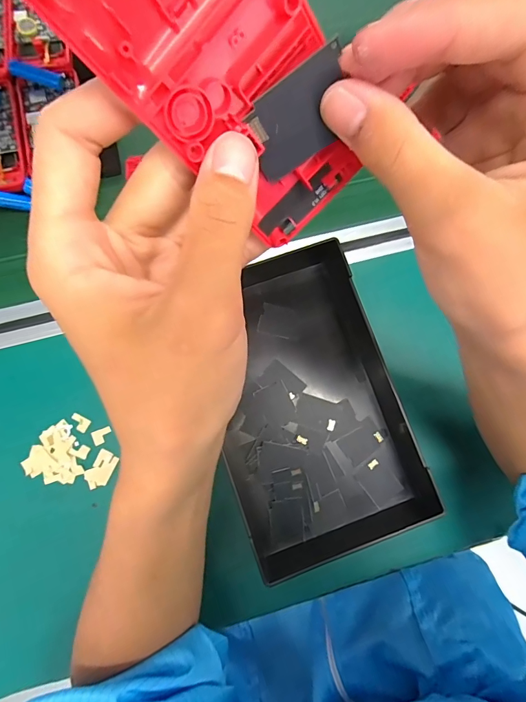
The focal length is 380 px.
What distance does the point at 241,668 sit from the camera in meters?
0.388

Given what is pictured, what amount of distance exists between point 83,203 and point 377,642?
42.0cm

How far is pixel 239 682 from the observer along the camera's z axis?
15.10 inches

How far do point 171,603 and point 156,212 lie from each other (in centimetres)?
21.9

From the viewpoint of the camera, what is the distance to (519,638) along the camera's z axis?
37.3 centimetres

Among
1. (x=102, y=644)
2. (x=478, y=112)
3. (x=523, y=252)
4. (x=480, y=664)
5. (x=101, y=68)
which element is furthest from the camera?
(x=480, y=664)

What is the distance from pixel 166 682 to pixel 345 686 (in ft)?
0.687

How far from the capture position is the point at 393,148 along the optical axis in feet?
0.422

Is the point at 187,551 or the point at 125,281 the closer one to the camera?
the point at 125,281

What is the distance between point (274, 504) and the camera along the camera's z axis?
0.349m

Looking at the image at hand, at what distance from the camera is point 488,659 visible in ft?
1.137

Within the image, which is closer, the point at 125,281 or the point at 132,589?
the point at 125,281

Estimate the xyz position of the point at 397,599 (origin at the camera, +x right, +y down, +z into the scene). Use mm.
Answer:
(137, 252, 389)

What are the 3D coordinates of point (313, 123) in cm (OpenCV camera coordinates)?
(1.9, -8.4, 14.1)

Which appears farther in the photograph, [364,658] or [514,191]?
[364,658]

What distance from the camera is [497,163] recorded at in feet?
0.525

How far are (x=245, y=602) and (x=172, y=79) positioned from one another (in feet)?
1.338

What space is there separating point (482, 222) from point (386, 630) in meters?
0.385

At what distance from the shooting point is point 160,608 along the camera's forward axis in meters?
0.224

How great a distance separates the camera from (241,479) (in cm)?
36.4

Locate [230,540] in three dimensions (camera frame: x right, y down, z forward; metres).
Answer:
(-0.032, 0.189, 0.382)

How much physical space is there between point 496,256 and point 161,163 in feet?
0.411

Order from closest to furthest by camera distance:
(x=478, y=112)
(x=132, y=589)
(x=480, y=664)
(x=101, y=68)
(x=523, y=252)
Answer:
(x=101, y=68) < (x=523, y=252) < (x=478, y=112) < (x=132, y=589) < (x=480, y=664)
